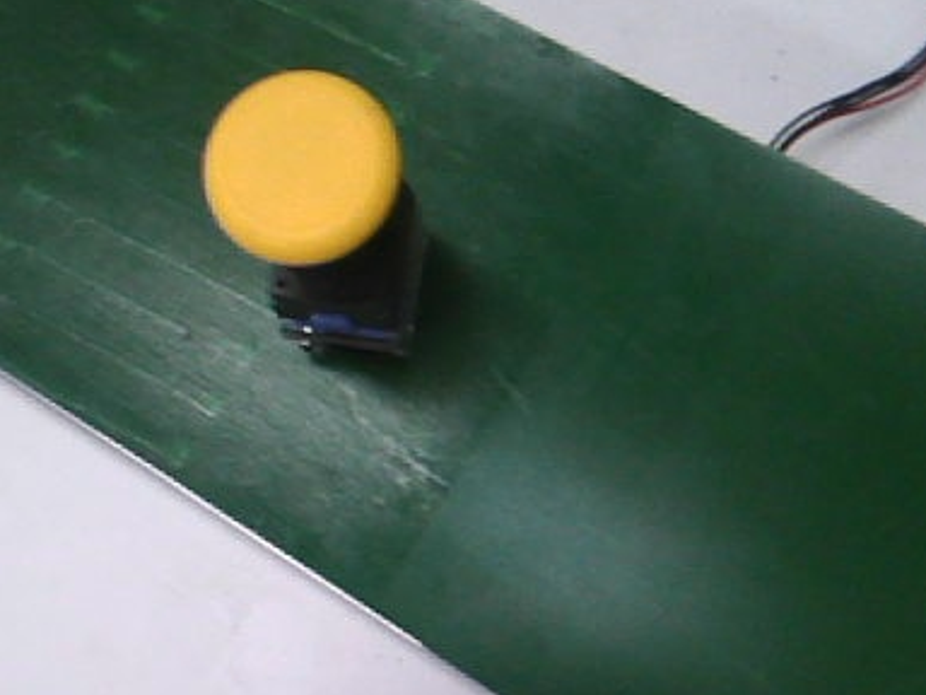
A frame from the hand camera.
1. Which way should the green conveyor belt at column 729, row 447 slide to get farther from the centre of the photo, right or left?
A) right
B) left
A
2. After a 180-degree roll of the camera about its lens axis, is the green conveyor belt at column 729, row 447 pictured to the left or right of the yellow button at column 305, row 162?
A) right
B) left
B
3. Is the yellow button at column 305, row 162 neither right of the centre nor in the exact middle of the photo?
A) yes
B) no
A
